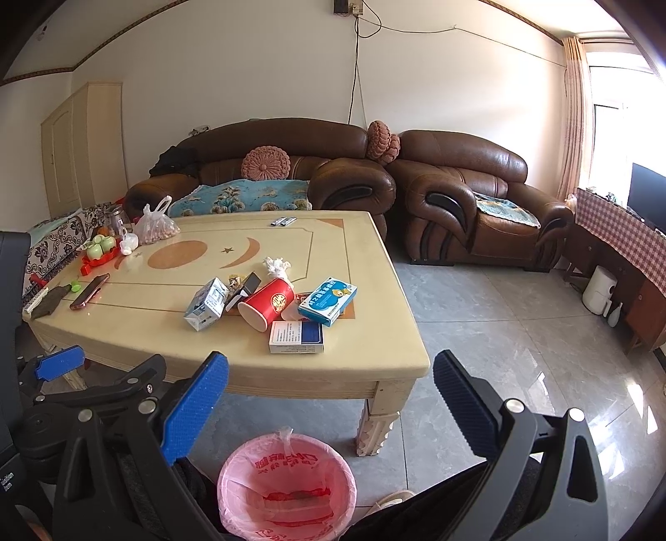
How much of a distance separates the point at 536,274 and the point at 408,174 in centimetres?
130.8

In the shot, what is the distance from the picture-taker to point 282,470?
0.496 m

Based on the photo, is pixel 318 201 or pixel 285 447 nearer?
pixel 285 447

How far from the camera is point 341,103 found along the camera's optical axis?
1787mm

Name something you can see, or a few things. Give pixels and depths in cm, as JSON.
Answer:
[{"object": "tipped red cup", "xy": [269, 304], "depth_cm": 41.3}, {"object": "table", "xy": [375, 362], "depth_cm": 38.1}, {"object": "pink-lined bin", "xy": [287, 483], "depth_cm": 50.7}]

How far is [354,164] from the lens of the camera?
4.596ft

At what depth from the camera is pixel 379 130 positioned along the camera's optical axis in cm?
170.2

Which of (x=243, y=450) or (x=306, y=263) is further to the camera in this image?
(x=306, y=263)

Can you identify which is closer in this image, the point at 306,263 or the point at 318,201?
the point at 306,263

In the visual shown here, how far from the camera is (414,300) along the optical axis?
4.219ft

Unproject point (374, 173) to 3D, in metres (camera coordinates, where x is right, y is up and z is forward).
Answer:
(0.241, 0.587, 1.298)

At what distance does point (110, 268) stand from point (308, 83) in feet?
6.634

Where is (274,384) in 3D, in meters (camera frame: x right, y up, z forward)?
(-0.093, -0.173, 0.398)

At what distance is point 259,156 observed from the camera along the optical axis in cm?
165.5

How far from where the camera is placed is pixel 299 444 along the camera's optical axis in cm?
44.7

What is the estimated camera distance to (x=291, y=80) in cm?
166.9

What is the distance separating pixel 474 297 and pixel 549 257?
3.292ft

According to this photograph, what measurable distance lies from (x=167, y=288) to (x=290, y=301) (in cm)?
34.2
